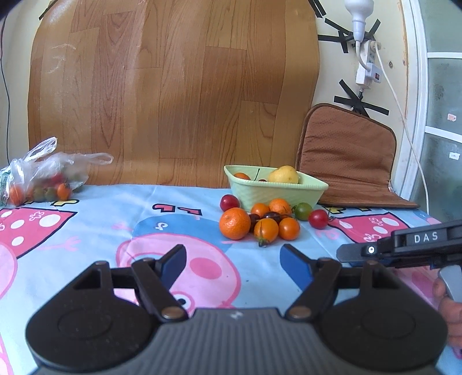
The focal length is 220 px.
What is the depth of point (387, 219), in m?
0.359
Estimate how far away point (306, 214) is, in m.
0.322
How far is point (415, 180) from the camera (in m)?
0.537
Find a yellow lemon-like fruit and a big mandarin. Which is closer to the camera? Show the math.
Yellow lemon-like fruit: pixel (284, 174), depth ≈ 42.3 cm
Big mandarin: pixel (234, 223), depth ≈ 25.3 cm
Compare the depths: 25.3 < 42.3
Closer: big mandarin
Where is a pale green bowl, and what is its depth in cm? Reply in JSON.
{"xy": [277, 189], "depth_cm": 32.1}
